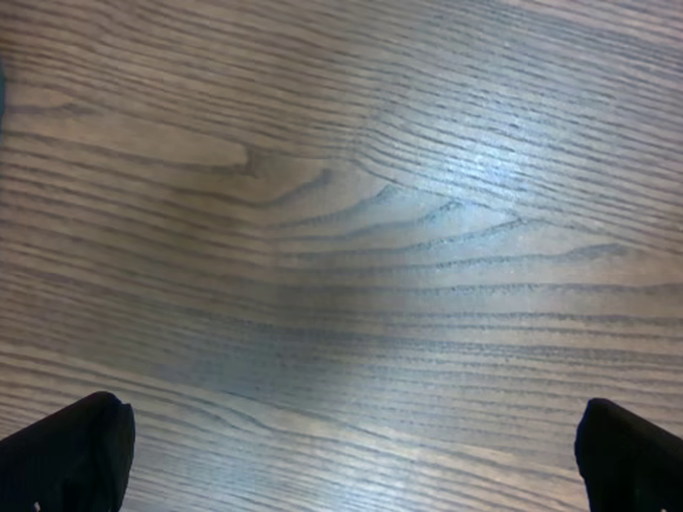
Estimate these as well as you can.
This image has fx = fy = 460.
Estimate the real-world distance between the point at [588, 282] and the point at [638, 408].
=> Around 74 mm, point to point.
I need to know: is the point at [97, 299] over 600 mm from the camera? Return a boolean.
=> False
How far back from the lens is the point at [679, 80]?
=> 210 mm.
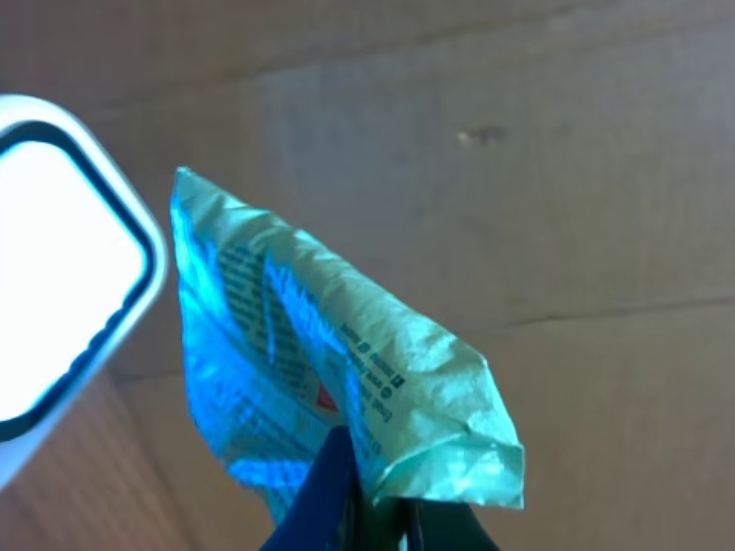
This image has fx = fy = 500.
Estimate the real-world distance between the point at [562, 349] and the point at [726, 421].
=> Around 96 mm, point to point.
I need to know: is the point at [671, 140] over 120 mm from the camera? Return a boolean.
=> True
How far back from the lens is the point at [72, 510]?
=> 250 mm.
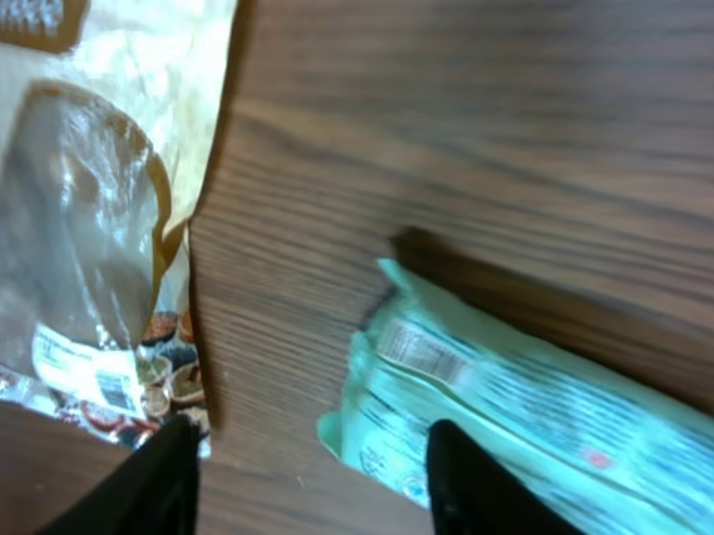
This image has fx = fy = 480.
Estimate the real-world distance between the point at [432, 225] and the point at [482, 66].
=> Around 50 mm, point to point.
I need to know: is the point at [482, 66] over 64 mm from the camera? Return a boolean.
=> True
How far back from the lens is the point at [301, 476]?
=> 219 mm.
